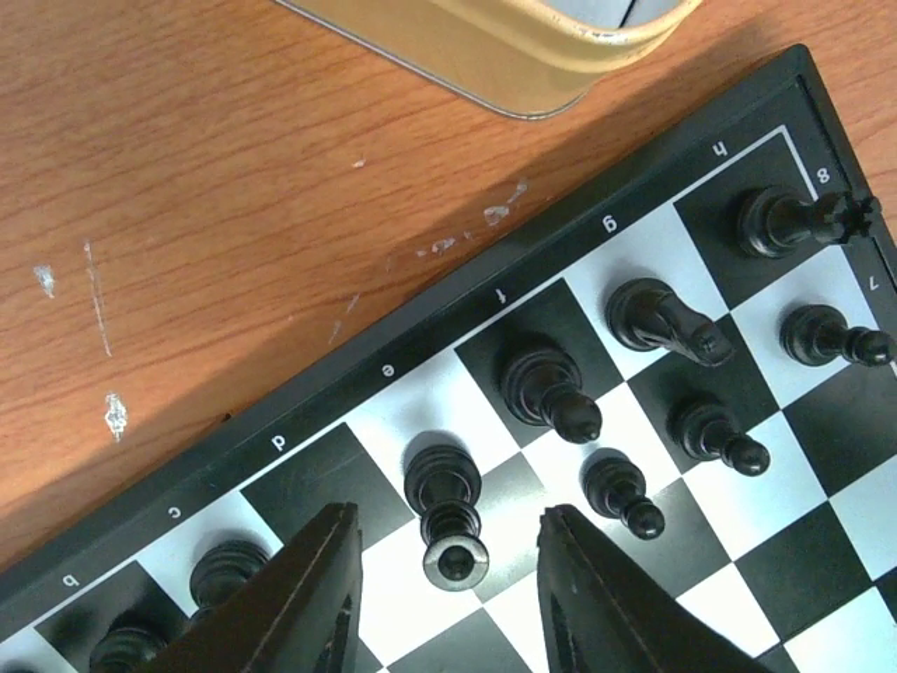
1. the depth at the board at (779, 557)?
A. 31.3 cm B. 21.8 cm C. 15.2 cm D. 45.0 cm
C.
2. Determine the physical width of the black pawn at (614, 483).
1.3 cm
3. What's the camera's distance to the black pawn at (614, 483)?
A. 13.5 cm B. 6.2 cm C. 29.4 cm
A.
